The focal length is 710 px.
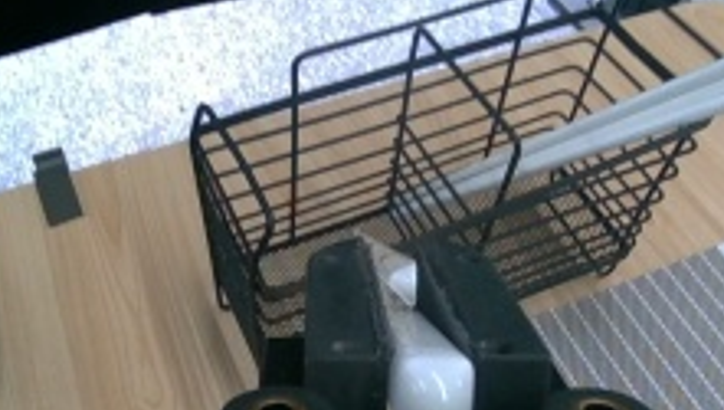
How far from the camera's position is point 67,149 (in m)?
1.286

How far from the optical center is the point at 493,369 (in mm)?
77

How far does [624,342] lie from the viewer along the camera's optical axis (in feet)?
1.235

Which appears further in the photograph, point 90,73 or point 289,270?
point 90,73

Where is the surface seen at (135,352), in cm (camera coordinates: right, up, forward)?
(-11.7, -7.6, 35.8)

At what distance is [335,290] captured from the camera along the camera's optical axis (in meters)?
0.094

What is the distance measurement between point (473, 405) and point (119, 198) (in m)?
0.380

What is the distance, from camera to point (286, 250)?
0.400m

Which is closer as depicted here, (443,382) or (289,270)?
(443,382)

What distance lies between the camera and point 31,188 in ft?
1.388

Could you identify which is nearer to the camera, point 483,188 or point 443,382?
point 443,382

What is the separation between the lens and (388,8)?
158.8 cm

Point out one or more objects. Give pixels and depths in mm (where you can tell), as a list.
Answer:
- basket (424,175)
- white handle (427,365): 77 mm

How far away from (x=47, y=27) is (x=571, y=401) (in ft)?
4.177

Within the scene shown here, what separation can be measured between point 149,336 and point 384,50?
1203 mm

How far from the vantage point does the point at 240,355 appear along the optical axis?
1.181ft

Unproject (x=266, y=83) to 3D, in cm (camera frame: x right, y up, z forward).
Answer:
(-18.9, 23.7, 141.8)

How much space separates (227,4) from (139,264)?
4.152 feet
